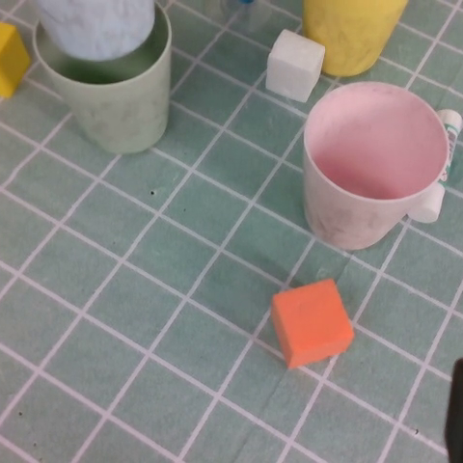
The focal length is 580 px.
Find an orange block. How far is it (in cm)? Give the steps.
Location: (313, 322)
Edges: (300, 286), (323, 359)
Size in pixels = sqrt((323 - 300)^2 + (359 - 286)^2) = 77 px
Real size: about 4.7 cm
Distance from the camera = focal length * real size / size in pixels = 580 * 4.7 / 77 = 35.4 cm
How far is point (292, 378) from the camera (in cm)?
35.1
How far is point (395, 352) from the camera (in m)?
0.362
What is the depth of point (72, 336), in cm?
35.4
